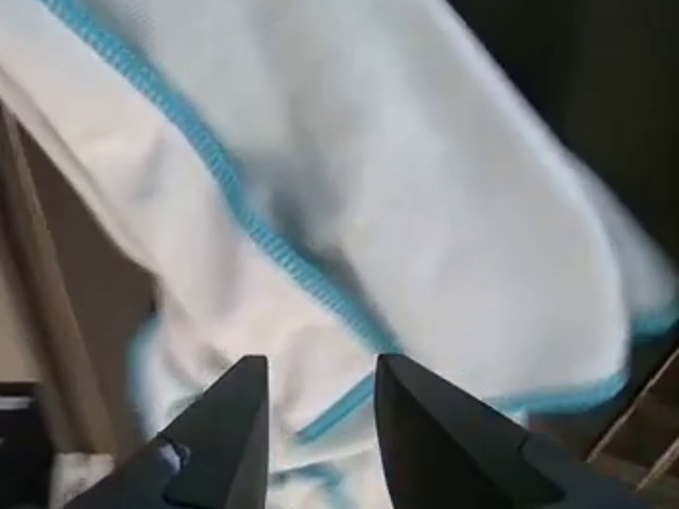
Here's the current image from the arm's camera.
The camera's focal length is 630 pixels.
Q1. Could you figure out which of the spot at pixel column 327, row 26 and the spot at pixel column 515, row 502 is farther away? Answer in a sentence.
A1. Of the spot at pixel column 327, row 26 and the spot at pixel column 515, row 502, the one farther from the camera is the spot at pixel column 327, row 26.

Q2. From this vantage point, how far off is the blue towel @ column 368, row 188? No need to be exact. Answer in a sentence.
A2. The depth at the blue towel @ column 368, row 188 is 17 centimetres.

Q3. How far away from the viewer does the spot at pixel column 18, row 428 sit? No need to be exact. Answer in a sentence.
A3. The distance between the lens and the spot at pixel column 18, row 428 is 42 centimetres.

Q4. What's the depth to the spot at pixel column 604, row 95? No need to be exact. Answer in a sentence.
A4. The z-distance from the camera to the spot at pixel column 604, row 95 is 19 centimetres.

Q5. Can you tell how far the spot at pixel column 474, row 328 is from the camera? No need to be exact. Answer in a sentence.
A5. The camera sees the spot at pixel column 474, row 328 at a depth of 18 centimetres.

